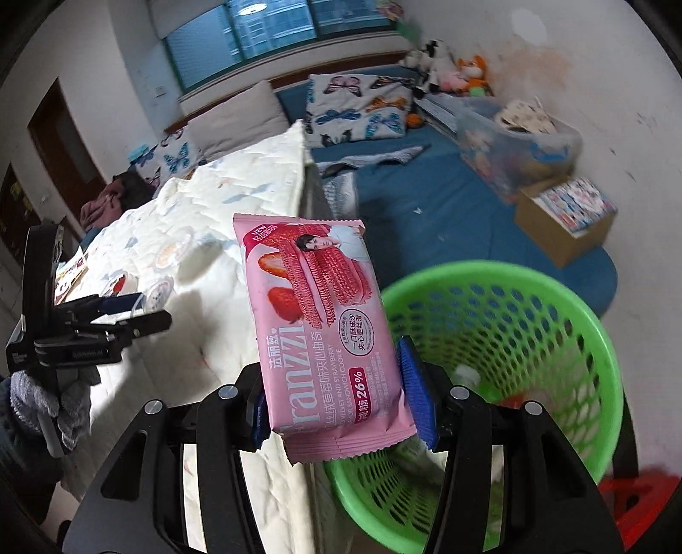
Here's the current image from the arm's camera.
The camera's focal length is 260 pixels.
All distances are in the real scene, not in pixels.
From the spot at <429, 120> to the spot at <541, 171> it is 87 cm.
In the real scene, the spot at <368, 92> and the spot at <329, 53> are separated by 90 cm, point to point.
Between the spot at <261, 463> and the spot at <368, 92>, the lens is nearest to the spot at <261, 463>.
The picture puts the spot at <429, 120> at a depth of 121 cm.
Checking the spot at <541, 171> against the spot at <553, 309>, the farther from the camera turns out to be the spot at <541, 171>.
